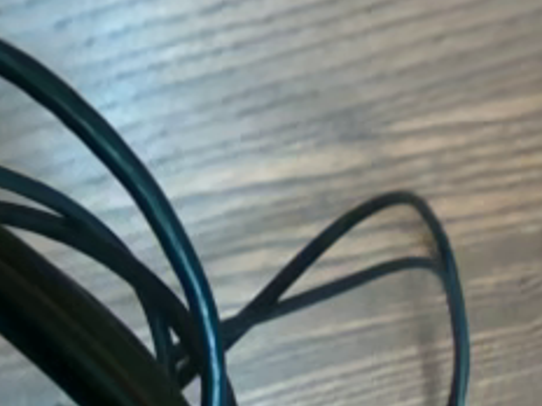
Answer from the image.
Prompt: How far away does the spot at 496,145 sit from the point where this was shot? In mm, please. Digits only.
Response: 307

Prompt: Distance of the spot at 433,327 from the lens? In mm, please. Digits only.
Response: 305

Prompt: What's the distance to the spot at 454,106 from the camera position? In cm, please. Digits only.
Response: 29.9

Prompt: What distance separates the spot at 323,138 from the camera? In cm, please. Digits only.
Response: 28.1

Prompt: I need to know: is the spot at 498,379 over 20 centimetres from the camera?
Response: yes

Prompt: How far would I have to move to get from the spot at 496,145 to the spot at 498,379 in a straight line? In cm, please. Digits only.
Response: 9.7

